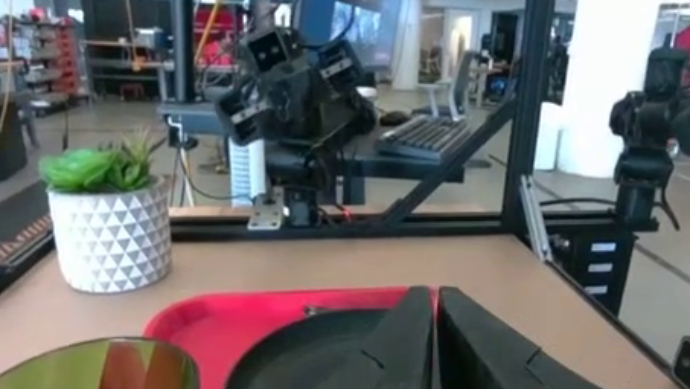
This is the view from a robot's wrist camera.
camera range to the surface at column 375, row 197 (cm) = 112
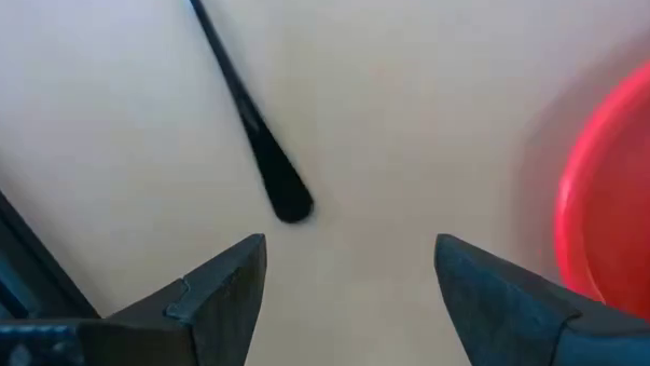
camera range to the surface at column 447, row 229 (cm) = 15
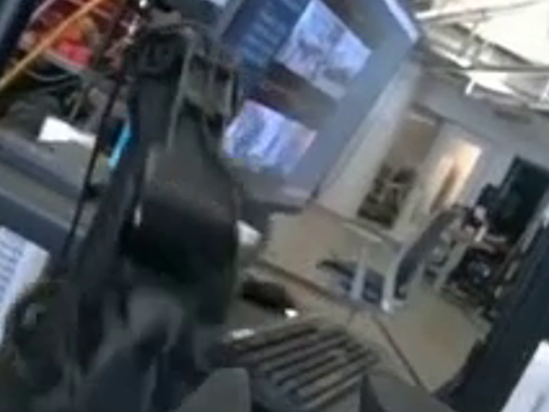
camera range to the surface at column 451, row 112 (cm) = 568
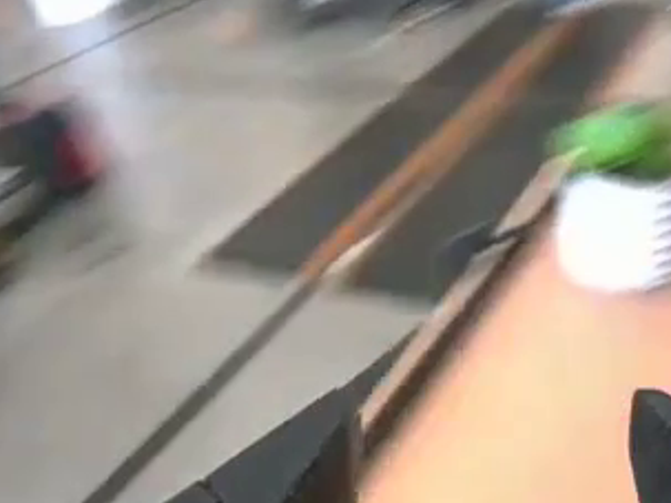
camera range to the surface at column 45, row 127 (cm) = 317
